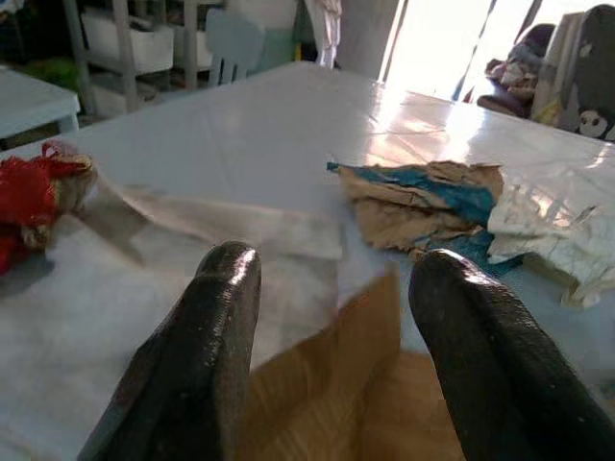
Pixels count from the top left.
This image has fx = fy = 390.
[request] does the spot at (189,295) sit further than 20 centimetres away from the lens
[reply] No.
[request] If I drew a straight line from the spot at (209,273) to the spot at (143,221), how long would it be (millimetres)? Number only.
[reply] 161
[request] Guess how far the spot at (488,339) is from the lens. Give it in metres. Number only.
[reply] 0.065
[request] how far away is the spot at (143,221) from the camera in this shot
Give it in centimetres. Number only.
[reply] 22.4
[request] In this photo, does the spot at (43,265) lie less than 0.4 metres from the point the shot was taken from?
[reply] Yes.
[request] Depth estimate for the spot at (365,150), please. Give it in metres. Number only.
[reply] 0.425
